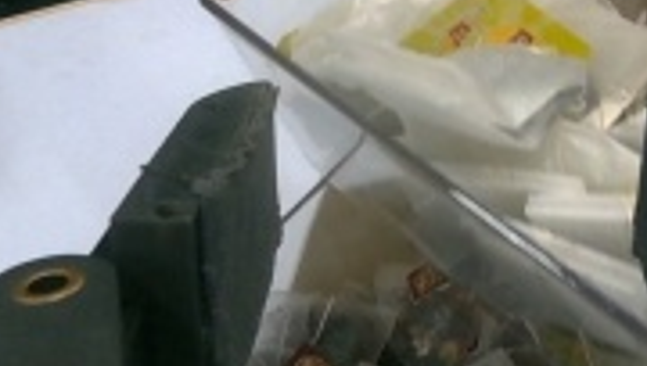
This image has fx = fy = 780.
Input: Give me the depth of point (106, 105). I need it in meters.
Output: 0.462
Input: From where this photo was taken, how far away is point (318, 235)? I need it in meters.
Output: 0.278
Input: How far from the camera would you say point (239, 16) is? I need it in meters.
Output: 0.189
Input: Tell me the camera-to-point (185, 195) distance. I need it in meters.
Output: 0.076
